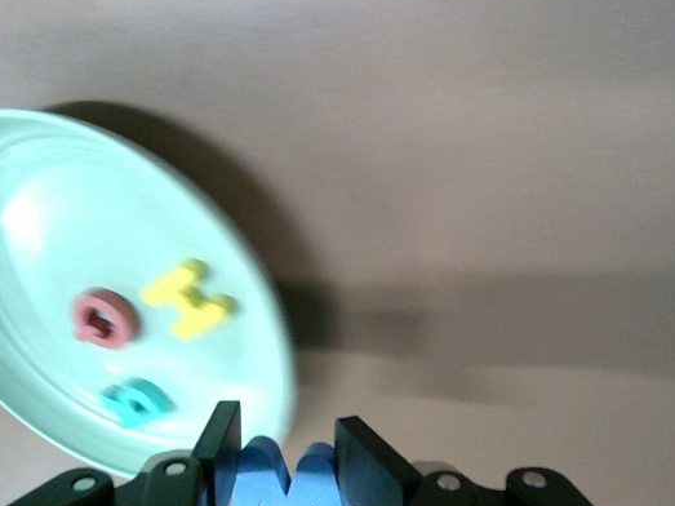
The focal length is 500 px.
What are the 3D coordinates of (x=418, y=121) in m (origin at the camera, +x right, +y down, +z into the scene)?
(0.027, -0.044, 0.169)

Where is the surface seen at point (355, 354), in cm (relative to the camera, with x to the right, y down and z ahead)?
(0.8, 4.5, 22.2)

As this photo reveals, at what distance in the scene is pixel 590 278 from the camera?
17.9 cm

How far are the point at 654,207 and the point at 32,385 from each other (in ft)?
1.022

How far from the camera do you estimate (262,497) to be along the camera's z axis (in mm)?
144

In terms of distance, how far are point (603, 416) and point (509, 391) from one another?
0.037 m

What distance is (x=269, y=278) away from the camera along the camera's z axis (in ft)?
0.704

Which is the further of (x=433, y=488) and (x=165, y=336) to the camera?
(x=165, y=336)

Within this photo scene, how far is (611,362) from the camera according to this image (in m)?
0.192

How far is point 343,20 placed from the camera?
0.160 metres

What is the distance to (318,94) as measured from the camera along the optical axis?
173 mm

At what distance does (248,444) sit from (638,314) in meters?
0.142

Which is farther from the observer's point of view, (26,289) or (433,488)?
(26,289)

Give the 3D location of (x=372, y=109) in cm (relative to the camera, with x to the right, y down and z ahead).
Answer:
(1.2, -4.9, 17.1)

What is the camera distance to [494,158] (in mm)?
168

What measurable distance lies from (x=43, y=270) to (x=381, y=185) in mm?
179

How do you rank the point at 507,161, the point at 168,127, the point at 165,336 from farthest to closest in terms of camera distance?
the point at 165,336 > the point at 168,127 > the point at 507,161

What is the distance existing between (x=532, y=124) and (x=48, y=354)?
0.269 meters

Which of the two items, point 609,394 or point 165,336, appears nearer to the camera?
point 609,394

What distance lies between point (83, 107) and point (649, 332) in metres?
0.234

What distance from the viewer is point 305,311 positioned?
0.715 ft

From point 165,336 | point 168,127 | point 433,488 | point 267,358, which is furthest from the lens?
point 165,336

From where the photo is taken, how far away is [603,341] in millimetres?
189
